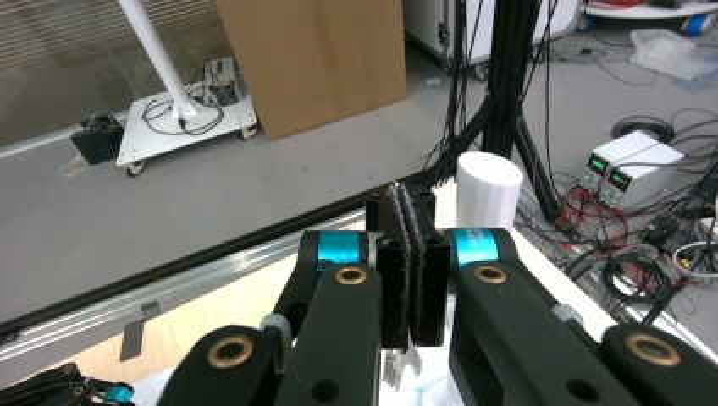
Is the post at (488, 192) nearer the camera than the surface at (22, 197), or is it the reverse?
a. the post at (488, 192)
b. the surface at (22, 197)
a

What's the z-distance of the surface at (449, 46) from the camera?
a. 0.67 m
b. 1.83 m
c. 0.41 m
d. 1.11 m
b

Tell me which of the surface at (464, 39) and the surface at (156, 208) sits nearer to the lens.
a. the surface at (156, 208)
b. the surface at (464, 39)
b

The surface at (156, 208) and the post at (488, 192): distance?
a. 1.65 m
b. 0.82 m
a

